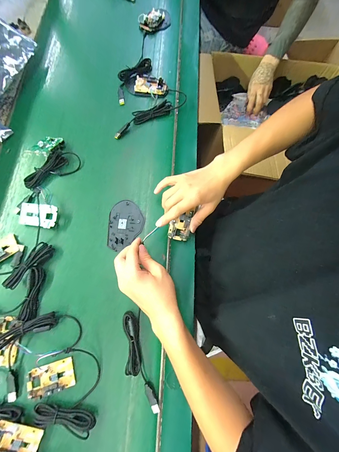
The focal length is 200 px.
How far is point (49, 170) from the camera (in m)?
0.42
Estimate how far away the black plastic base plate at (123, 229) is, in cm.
41.5
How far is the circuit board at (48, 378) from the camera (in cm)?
33.7
